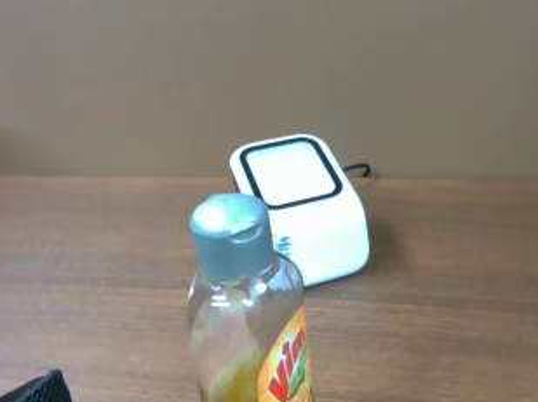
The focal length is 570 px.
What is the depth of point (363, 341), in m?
0.394
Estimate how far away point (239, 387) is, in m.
0.234
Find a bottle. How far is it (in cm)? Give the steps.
Location: (249, 341)
Edge pixels: (196, 362), (308, 347)
Size in pixels = sqrt((308 - 196)^2 + (362 - 347)^2) = 113 px
True size ≈ 4.8 cm
Depth = focal length * true size / size in pixels = 570 * 4.8 / 113 = 24.2 cm
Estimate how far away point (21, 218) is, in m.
0.619
